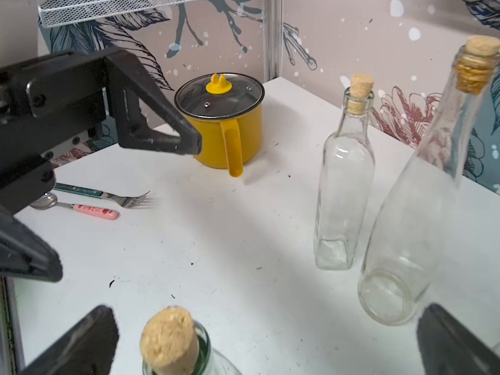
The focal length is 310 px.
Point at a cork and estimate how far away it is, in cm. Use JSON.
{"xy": [168, 343], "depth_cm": 12.4}
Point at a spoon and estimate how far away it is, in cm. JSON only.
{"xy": [95, 211], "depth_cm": 52.9}
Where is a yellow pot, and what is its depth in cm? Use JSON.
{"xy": [220, 99], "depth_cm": 56.9}
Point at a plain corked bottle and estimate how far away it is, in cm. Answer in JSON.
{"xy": [411, 225], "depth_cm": 28.2}
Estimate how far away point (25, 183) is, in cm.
17.8
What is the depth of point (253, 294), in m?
0.42
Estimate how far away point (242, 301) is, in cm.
41.8
